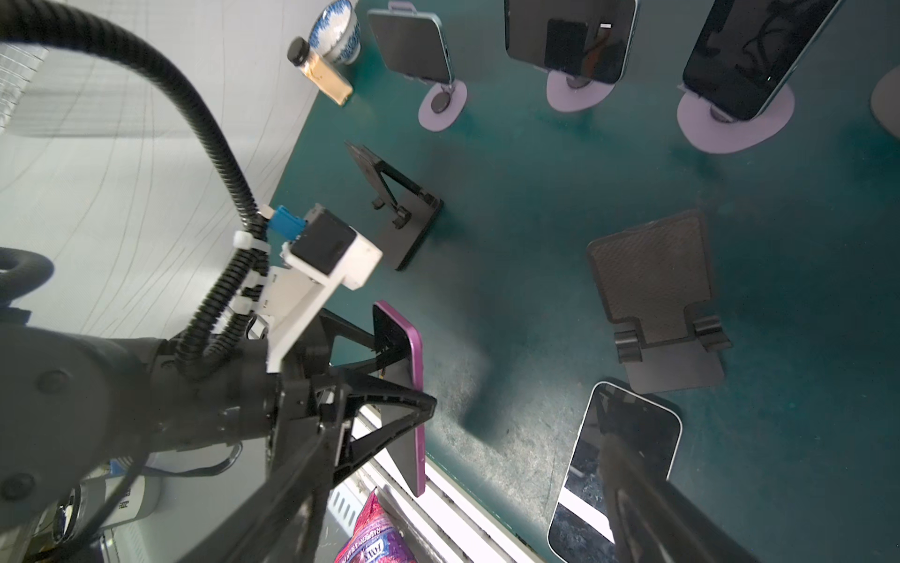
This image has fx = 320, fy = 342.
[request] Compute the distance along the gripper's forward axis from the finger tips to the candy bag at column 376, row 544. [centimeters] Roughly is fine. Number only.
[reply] 12
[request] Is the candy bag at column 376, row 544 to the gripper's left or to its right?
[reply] left
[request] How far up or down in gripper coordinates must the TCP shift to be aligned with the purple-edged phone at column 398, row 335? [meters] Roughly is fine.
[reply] down: 0.05
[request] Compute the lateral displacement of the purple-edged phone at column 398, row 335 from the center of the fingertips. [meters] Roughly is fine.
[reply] left: 0.05
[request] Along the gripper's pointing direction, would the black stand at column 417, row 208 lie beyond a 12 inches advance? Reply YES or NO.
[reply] YES
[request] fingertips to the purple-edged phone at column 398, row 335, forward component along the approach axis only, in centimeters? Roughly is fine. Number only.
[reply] 12
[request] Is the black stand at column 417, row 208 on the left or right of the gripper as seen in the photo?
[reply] left
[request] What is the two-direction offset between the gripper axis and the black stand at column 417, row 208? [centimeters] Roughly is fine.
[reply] left: 6, down: 4
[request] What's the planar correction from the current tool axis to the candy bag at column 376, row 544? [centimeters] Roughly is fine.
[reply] left: 9, down: 30
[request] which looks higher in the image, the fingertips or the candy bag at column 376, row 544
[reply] the fingertips
